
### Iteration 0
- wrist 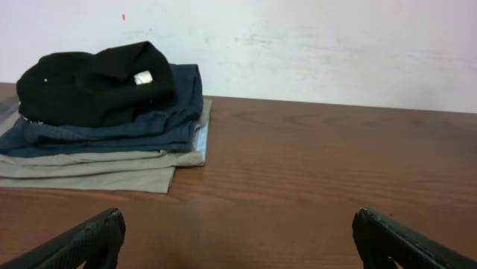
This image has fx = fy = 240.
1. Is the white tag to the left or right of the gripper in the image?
Left.

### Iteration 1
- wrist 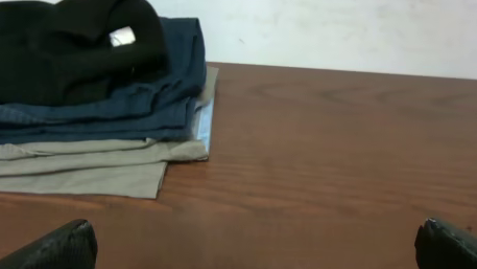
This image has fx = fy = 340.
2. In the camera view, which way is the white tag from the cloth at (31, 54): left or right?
Right.
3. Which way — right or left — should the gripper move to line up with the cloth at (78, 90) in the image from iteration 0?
Left.

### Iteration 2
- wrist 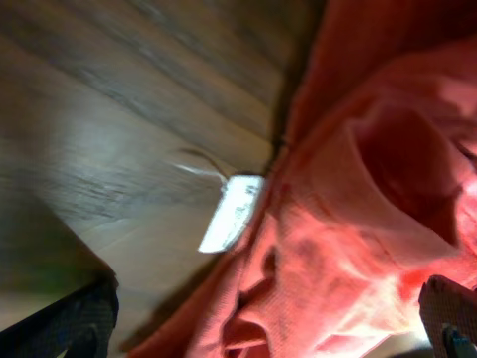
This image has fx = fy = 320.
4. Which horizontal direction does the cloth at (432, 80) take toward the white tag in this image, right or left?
Left.
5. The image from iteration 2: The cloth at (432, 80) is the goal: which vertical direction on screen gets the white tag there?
Up.
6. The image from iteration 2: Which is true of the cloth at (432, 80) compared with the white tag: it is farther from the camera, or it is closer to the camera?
Closer.
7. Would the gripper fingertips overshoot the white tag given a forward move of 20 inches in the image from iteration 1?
Yes.
